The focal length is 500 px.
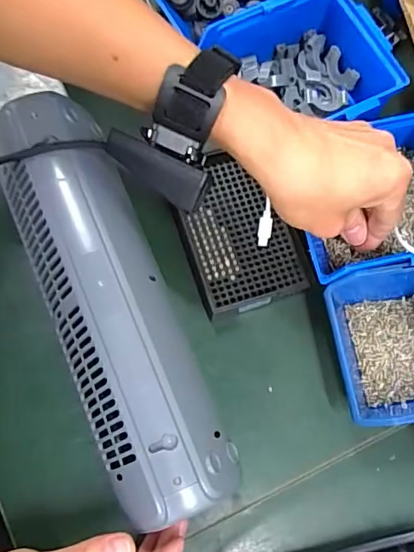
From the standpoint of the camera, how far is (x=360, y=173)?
32.0 cm

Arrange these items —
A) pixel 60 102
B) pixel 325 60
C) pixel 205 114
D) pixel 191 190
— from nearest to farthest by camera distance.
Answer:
pixel 205 114 < pixel 191 190 < pixel 60 102 < pixel 325 60

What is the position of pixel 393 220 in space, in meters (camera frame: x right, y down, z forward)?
(0.137, -0.040, 0.368)

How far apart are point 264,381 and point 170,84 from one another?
0.227 metres

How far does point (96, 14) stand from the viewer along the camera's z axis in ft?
0.951

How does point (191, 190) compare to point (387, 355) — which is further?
point (387, 355)

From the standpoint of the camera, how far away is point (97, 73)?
307mm

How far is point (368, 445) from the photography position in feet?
1.268

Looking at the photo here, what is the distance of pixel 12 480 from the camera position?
0.366 metres

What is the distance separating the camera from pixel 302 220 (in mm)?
343

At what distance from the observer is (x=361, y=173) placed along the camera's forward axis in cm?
32.0

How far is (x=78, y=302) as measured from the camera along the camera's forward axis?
330 mm

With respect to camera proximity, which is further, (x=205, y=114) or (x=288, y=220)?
(x=288, y=220)

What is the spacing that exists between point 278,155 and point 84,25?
13.0cm

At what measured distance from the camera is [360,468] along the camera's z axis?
0.382 meters

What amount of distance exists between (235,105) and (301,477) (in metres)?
0.272

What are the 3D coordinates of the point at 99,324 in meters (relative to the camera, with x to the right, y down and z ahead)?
(-0.069, 0.031, 0.324)

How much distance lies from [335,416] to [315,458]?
0.036 metres

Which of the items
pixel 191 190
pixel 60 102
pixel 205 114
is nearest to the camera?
pixel 205 114

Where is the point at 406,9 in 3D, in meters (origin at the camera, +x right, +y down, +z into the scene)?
(0.167, -0.221, 0.435)

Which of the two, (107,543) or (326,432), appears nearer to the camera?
(107,543)
